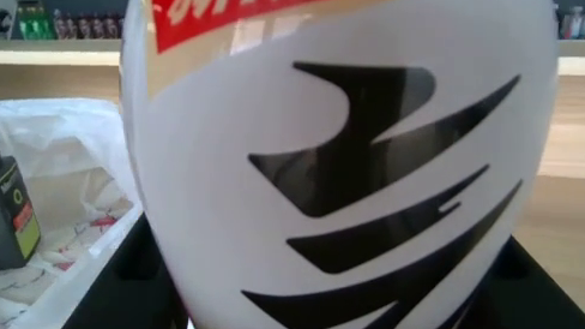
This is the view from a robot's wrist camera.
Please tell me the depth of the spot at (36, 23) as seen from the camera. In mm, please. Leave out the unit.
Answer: 1782
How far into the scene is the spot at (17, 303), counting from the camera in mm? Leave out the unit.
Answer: 344
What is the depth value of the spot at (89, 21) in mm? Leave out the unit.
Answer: 1886
